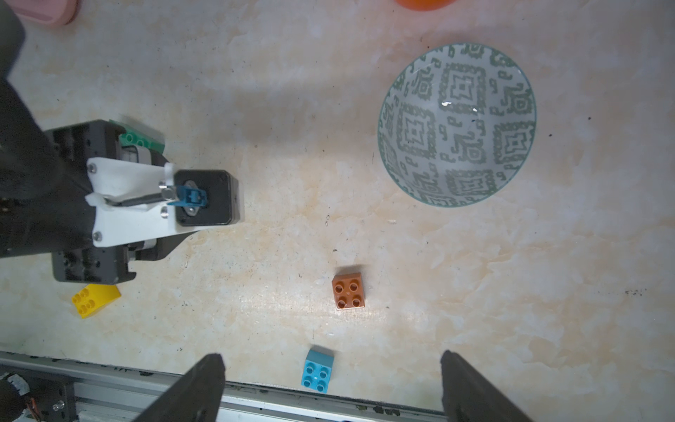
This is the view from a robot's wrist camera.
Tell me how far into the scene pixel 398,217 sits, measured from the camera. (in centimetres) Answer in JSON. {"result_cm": 25.2}
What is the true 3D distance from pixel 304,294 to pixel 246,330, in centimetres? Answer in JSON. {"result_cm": 9.4}
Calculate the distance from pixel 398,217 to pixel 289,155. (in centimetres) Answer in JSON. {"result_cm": 13.6}
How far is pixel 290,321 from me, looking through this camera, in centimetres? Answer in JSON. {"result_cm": 29.2}
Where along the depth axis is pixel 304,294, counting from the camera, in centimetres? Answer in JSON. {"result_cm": 28.4}
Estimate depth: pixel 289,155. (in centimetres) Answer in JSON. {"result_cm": 26.8}
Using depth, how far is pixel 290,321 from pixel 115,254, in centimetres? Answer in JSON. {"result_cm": 19.1}
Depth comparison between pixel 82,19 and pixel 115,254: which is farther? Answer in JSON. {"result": "pixel 82,19"}
